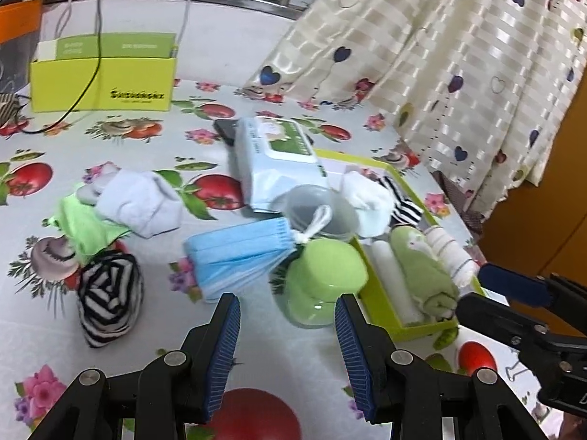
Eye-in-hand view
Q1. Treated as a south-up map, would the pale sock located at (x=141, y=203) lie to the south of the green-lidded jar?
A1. Yes.

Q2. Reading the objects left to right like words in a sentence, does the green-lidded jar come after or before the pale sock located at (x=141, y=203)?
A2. After.

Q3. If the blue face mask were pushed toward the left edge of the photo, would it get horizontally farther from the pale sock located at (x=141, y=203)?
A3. No.

